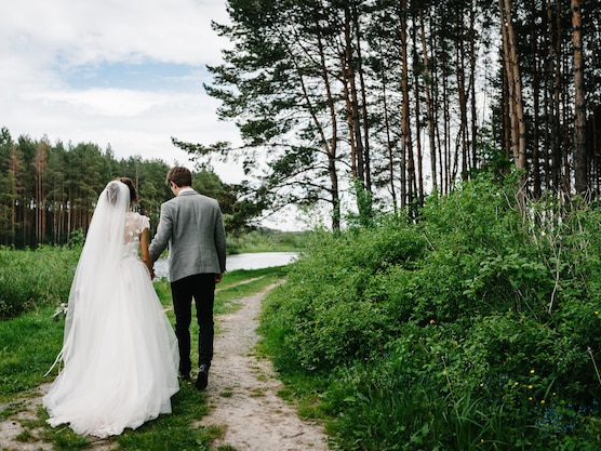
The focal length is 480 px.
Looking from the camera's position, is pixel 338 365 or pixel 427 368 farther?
pixel 338 365

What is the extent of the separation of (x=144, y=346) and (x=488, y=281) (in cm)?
316

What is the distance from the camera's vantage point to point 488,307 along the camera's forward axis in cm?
447

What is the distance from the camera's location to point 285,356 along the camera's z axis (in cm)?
622

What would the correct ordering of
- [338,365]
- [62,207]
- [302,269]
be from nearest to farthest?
1. [338,365]
2. [302,269]
3. [62,207]

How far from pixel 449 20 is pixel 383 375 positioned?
19.1 m

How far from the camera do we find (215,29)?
67.1 feet

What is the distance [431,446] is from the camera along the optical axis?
3264 millimetres

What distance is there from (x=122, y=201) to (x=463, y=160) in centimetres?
2096

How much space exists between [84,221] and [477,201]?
61.8m

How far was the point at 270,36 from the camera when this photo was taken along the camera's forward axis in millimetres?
18533

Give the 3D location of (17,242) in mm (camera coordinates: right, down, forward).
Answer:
(-31891, 1952, 53949)

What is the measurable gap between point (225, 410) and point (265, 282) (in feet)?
52.0

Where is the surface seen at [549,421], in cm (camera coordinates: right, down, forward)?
(169, 133, 330)

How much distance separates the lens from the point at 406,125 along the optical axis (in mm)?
16363

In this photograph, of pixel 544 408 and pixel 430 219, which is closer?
pixel 544 408

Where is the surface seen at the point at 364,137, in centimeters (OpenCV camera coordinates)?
(255, -348, 1918)

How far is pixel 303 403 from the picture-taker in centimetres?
455

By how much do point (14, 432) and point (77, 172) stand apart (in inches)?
2272

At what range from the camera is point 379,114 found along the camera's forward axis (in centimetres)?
2186

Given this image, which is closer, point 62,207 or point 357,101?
point 357,101

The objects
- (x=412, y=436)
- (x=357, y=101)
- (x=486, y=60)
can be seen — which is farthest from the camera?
(x=486, y=60)

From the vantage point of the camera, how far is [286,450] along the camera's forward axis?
3.46 meters
